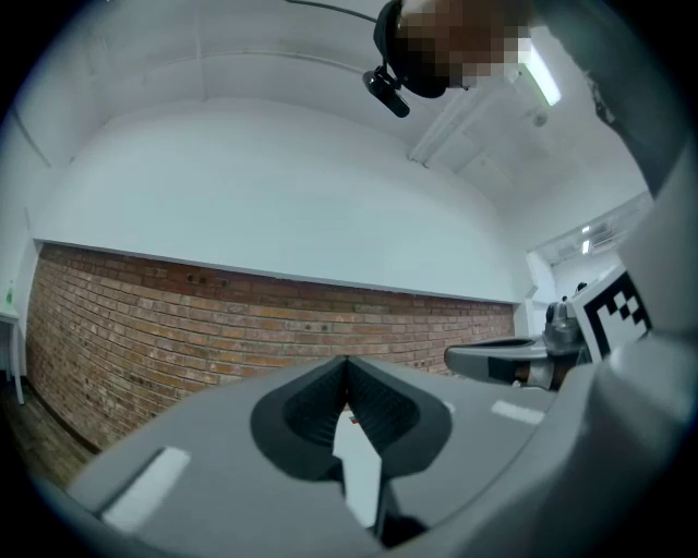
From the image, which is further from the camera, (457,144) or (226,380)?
(457,144)

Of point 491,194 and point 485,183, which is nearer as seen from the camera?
point 485,183

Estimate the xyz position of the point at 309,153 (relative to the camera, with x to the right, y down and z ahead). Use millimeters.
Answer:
(-261, -802, 882)

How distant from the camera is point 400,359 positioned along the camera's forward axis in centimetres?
89.9

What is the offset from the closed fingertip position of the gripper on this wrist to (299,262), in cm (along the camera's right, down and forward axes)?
(-22.7, -12.6, 57.8)

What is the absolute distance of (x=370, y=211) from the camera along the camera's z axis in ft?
3.010

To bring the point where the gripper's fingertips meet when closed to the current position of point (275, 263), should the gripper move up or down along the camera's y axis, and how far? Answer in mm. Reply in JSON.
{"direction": "up", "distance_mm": 119}

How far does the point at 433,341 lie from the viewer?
1029 mm

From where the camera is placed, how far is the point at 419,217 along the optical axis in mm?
1086

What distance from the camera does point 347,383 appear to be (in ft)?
0.329

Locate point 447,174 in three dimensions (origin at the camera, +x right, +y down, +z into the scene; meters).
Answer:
(1.143, -1.226, 1.583)

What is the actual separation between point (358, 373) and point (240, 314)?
771mm

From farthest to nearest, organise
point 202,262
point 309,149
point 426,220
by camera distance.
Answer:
point 426,220, point 309,149, point 202,262

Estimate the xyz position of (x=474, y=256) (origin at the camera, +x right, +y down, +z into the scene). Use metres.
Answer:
(1.124, -0.202, 1.275)

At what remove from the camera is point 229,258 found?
1.906 ft

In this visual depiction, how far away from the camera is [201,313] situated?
592mm

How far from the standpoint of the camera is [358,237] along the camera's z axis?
837 mm

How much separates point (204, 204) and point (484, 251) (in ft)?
7.249

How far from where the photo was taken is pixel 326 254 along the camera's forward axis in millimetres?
744

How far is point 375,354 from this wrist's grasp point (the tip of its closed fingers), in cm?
83.3

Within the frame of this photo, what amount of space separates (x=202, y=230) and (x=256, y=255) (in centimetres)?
28.5

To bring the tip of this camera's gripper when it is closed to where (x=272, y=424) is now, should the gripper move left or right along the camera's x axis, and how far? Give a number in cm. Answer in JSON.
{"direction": "left", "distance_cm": 3.4}

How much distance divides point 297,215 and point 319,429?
0.811 metres

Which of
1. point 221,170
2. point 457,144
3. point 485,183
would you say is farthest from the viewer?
point 485,183

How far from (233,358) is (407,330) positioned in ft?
3.096

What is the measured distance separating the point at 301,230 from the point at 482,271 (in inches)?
60.40

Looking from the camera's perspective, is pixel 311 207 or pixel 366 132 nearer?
pixel 311 207
